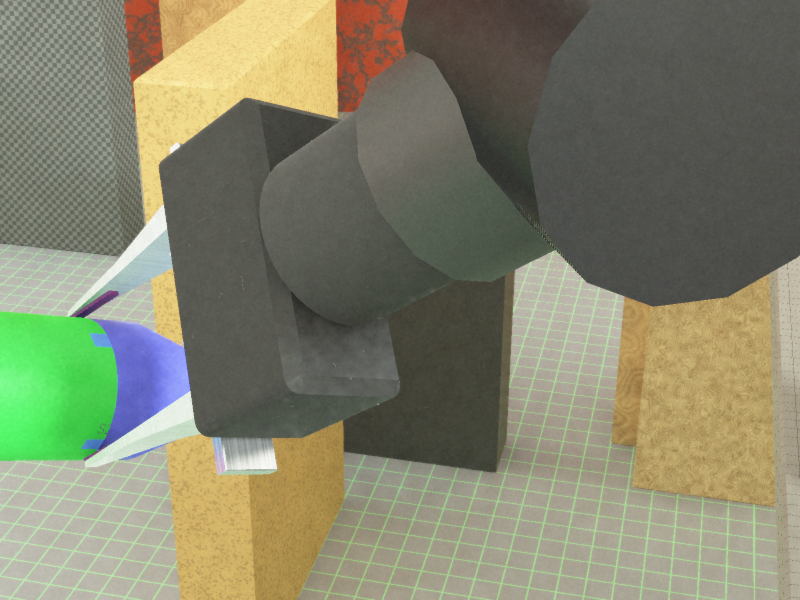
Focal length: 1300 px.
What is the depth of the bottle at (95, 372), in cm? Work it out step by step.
Actual size ≈ 5.5 cm
Endpoints: (95, 319), (95, 452)
Apparent size = 452 - 319 = 133 px
Distance from the camera = focal length · actual size / apparent size = 1300 · 5.5 / 133 = 53.8 cm
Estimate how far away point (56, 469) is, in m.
2.125
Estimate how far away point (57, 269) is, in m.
2.797
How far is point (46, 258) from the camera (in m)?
2.846
